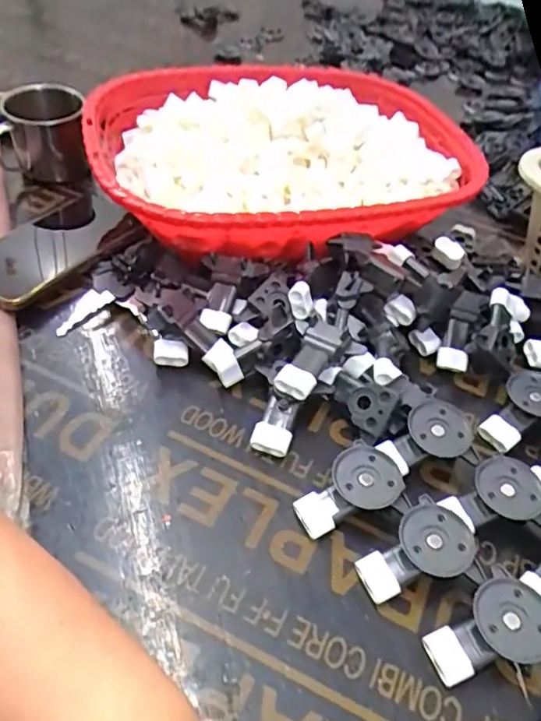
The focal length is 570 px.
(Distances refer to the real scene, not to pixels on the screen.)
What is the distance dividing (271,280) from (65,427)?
188 mm

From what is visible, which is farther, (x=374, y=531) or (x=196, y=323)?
(x=196, y=323)

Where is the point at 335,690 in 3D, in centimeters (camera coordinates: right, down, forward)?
(3.4, 17.5, 30.3)

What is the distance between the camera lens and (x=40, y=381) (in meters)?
0.413

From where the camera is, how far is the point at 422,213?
1.570 feet

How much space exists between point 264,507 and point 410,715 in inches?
5.43

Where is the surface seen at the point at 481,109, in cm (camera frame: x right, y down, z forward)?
(29.7, -35.4, 80.5)

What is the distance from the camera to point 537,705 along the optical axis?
308mm

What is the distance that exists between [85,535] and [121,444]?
0.209 feet

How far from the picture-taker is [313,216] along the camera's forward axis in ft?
1.421

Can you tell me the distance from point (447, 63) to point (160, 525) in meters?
0.872

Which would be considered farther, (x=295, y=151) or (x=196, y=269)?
(x=295, y=151)

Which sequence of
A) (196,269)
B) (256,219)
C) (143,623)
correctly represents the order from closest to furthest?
(143,623)
(256,219)
(196,269)

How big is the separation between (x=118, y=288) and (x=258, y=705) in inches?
12.37

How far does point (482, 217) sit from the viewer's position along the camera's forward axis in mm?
625

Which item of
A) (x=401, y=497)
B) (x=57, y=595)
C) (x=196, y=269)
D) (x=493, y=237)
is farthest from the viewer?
(x=493, y=237)

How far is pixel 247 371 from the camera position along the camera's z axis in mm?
424

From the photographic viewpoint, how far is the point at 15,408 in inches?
15.53

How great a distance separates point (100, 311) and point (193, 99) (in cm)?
24.4

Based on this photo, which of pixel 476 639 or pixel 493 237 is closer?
pixel 476 639

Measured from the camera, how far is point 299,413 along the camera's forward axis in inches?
16.01

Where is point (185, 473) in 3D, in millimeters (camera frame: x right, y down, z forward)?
(-56, 74, 378)

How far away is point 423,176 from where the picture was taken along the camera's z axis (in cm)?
54.4
